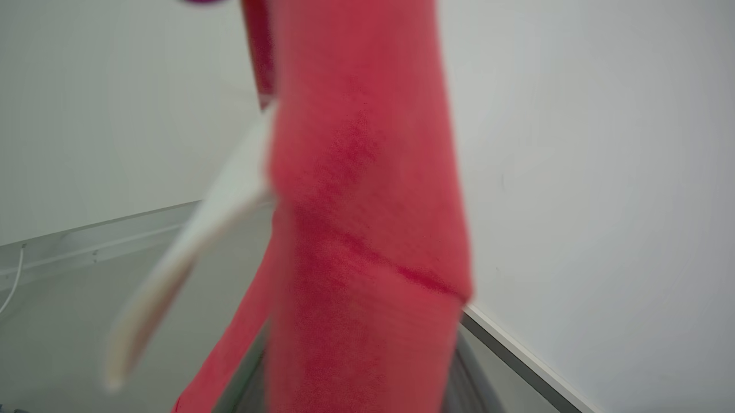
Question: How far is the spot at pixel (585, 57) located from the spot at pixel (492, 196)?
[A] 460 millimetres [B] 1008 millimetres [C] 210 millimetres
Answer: C

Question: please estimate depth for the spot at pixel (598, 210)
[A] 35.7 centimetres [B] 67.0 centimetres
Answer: A

